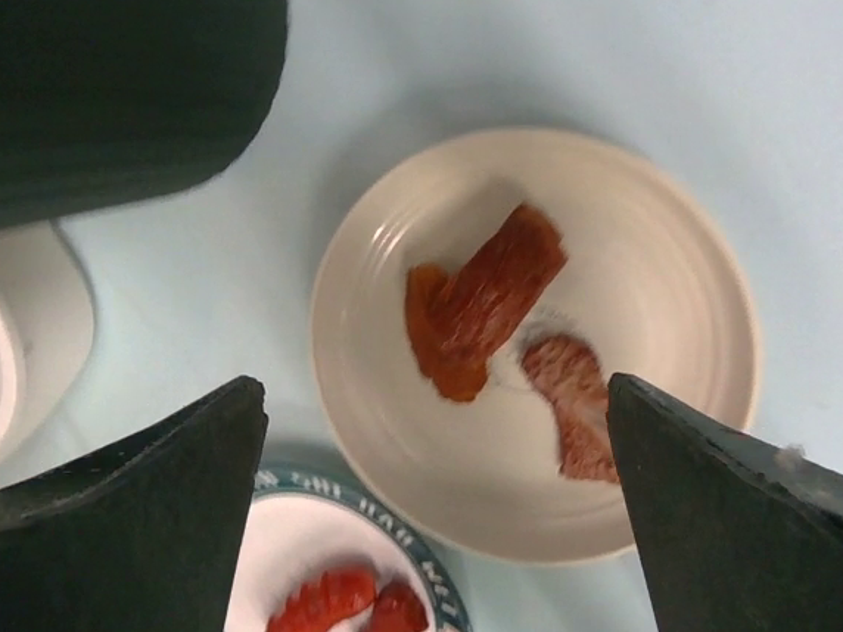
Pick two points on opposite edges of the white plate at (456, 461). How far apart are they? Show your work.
Physical size: about 19.8 cm
Edge pixels: (379, 494), (676, 185)
Apparent size = sqrt((676 - 379)^2 + (494 - 185)^2) = 429 px
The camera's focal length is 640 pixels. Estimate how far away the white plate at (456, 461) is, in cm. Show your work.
Depth = focal length * physical size / apparent size = 640 * 19.8 / 429 = 29.5 cm
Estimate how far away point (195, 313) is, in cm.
35.6
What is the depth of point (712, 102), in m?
0.254
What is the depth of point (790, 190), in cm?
25.3
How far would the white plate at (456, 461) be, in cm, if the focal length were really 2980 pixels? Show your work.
Depth = focal length * physical size / apparent size = 2980 * 19.8 / 429 = 137.5 cm
